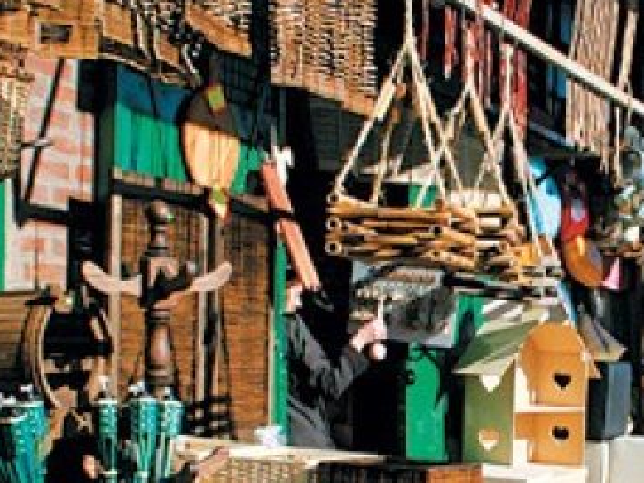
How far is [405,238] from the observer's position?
5.95m

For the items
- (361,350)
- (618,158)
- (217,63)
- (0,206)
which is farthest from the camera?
(618,158)

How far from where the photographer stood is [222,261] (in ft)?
24.3

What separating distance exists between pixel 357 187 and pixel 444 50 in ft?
3.47

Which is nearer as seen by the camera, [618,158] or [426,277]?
[426,277]

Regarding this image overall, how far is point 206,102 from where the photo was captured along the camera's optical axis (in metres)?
7.24

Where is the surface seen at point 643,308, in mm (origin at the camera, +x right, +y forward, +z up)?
(3152, 14455, -650)

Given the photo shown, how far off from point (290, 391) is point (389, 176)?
1.36 m

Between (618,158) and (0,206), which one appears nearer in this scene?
(0,206)

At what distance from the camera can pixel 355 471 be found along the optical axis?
5271 mm

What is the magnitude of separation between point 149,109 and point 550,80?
16.6 ft

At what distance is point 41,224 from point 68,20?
4.56 ft

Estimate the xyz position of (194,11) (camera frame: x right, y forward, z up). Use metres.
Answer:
(-0.48, 5.71, 0.87)

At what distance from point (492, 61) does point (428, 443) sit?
248 cm

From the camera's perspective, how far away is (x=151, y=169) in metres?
6.91

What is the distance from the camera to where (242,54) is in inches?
239

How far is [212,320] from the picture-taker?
7.30 metres

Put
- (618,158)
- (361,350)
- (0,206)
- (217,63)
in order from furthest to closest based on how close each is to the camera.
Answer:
(618,158), (361,350), (217,63), (0,206)

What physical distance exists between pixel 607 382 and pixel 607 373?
0.19 metres

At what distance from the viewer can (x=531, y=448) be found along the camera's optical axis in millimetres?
9865

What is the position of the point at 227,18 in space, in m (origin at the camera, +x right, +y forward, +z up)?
(-0.37, 5.91, 0.87)

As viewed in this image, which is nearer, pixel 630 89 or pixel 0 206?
pixel 0 206

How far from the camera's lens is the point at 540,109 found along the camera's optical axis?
35.5ft
